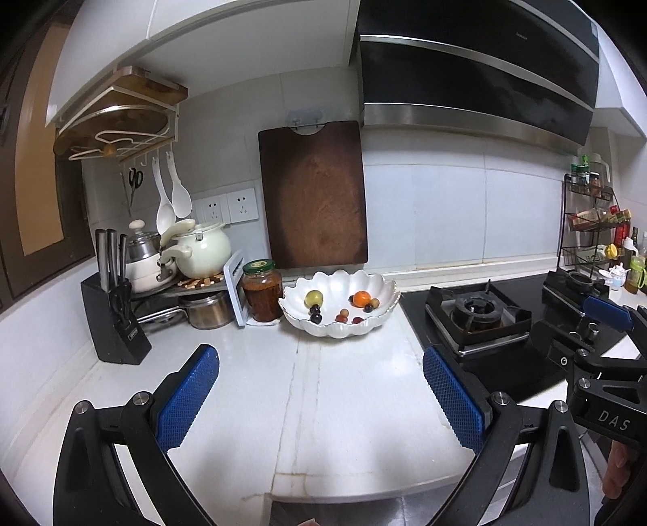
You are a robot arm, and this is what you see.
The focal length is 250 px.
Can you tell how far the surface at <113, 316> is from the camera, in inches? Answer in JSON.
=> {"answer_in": 16.0}
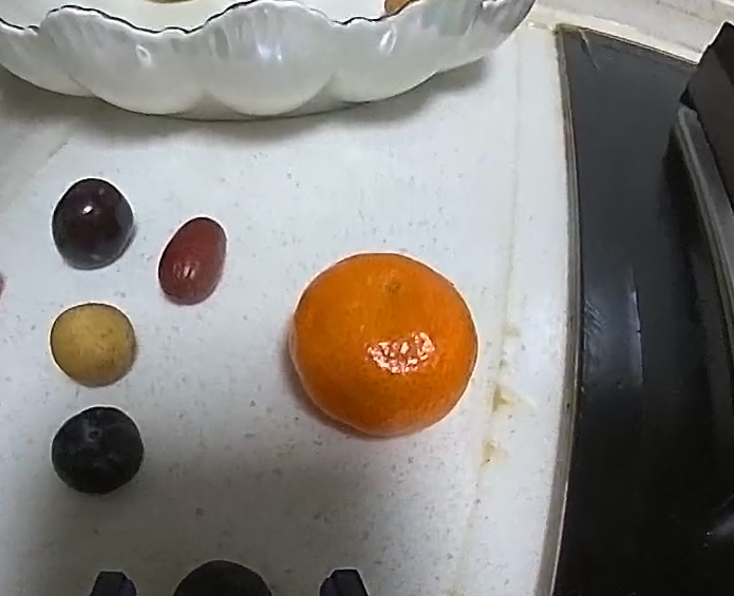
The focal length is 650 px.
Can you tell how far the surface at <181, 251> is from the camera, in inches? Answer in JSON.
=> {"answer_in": 7.3}
